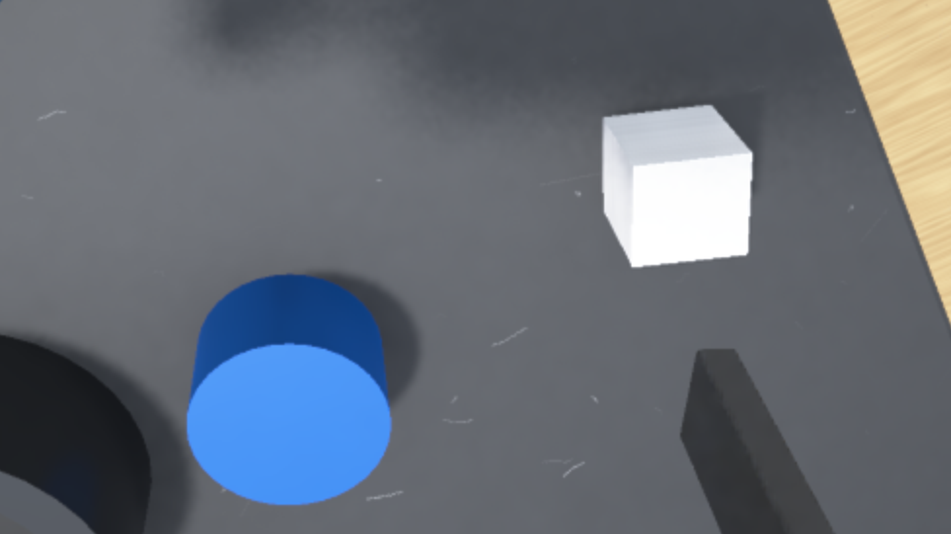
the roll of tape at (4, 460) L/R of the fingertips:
Left.
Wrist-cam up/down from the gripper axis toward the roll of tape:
Down.
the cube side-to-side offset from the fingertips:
Right: 0.084 m.
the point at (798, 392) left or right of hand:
Right.
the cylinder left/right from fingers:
Left: 0.006 m.
